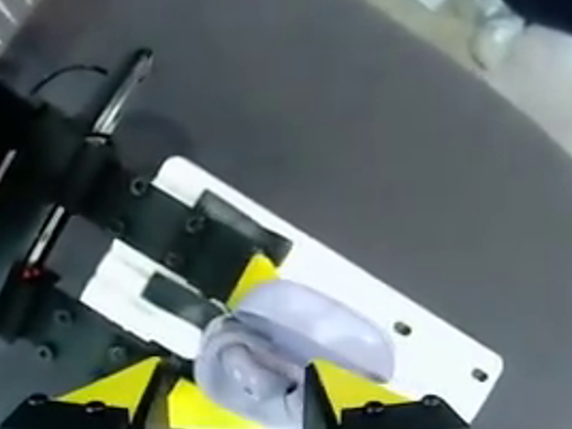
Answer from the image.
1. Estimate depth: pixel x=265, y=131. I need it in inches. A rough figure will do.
12
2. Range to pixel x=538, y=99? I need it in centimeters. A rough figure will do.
114
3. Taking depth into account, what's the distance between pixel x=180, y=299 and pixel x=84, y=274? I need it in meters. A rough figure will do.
0.07
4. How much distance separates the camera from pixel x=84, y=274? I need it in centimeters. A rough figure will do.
28
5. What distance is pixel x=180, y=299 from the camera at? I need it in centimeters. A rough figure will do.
27
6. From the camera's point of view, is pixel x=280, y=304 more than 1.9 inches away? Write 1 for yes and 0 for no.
1
